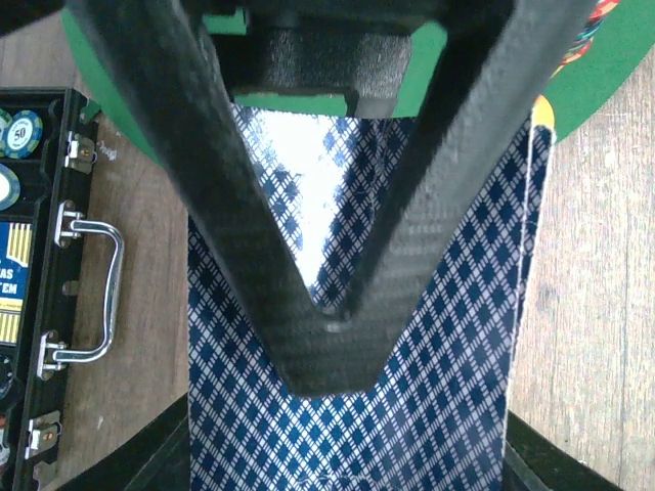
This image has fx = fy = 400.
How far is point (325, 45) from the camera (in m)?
0.11
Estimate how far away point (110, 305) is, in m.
0.30
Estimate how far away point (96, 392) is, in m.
0.30
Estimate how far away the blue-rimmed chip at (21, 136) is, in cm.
30.6
